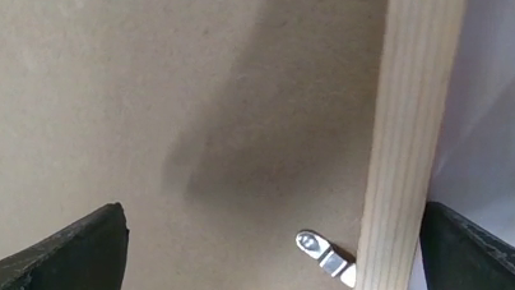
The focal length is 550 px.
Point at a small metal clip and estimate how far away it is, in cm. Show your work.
Pixel: (335, 261)
Endpoints: (296, 236), (355, 274)
Size in the image = √((355 − 296)² + (274 − 236)²) = 70 px
Real size ≈ 2.1 cm
Distance from the camera = focal length × real size / size in the image = 550 × 2.1 / 70 = 16.5 cm
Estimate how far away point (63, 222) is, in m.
0.20
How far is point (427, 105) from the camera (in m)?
0.13
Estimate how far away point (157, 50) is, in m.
0.15
